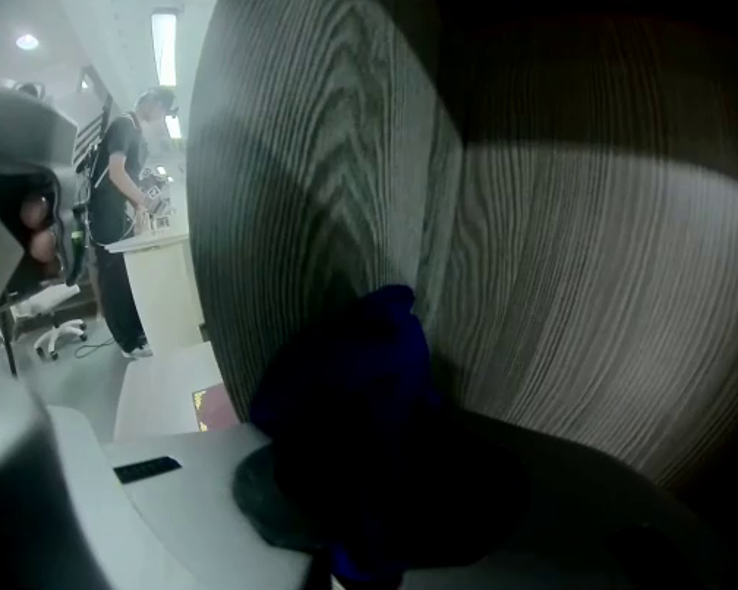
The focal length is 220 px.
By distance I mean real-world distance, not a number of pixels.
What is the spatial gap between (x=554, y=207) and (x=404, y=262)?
0.269 feet

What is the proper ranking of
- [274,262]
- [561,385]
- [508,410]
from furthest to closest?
[508,410]
[561,385]
[274,262]

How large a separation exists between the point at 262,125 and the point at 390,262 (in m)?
0.07

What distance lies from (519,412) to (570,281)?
0.09 m

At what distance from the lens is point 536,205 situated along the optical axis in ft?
0.29

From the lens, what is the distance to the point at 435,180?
10.6cm

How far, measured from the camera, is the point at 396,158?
0.281 feet

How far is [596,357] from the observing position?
7.5 centimetres

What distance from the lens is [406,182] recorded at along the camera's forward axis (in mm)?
94

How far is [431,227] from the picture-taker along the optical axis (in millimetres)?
115

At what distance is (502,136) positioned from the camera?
0.304ft

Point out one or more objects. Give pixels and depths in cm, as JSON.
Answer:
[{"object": "dark blue cloth", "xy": [347, 396], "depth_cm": 9.5}, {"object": "shelf", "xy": [584, 296], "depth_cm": 7.8}]

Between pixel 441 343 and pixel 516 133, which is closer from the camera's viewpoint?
pixel 516 133

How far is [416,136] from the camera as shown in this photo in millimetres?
89

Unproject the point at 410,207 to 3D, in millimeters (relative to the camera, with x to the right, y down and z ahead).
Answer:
(19, -42, 100)

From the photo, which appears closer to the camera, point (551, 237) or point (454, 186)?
point (551, 237)

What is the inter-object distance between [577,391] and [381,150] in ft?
0.51

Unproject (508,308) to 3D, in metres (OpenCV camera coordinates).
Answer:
(0.080, 0.008, 0.112)
